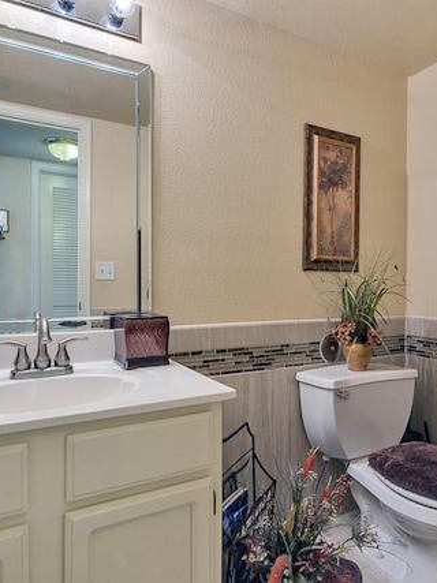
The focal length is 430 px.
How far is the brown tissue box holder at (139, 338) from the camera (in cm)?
138.5
